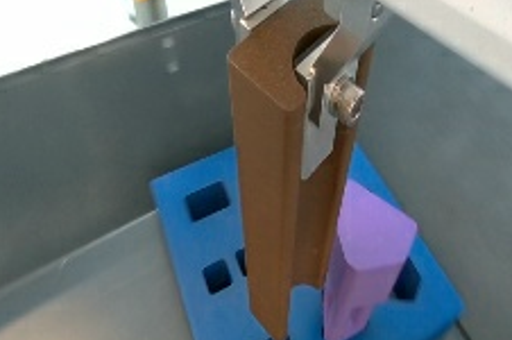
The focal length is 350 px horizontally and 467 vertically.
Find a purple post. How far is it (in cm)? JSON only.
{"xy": [374, 239], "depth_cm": 22.8}
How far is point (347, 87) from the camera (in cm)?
11.5
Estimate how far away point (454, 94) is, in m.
0.383
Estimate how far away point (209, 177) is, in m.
0.380
